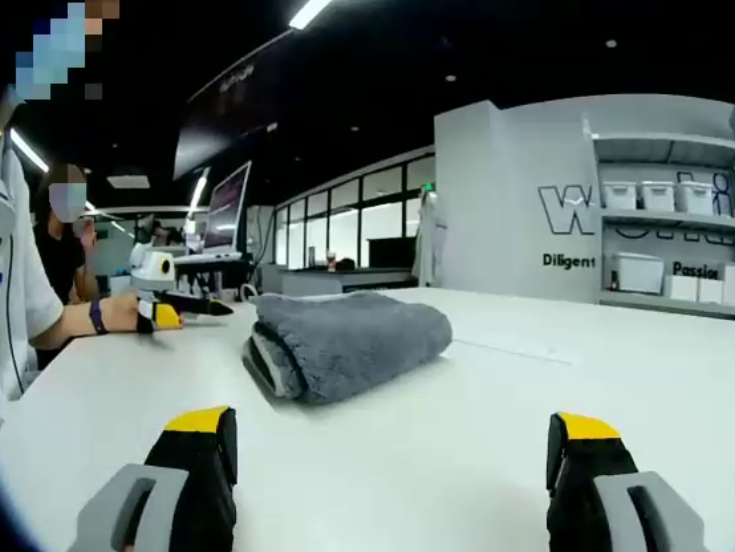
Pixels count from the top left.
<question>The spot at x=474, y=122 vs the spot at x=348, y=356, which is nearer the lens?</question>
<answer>The spot at x=348, y=356</answer>
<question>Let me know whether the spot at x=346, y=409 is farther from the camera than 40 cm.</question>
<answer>No</answer>
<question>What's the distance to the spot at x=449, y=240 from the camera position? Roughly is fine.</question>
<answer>277 cm</answer>
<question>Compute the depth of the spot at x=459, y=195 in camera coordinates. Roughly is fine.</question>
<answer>266 cm</answer>
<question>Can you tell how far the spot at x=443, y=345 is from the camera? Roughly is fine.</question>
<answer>30 cm</answer>
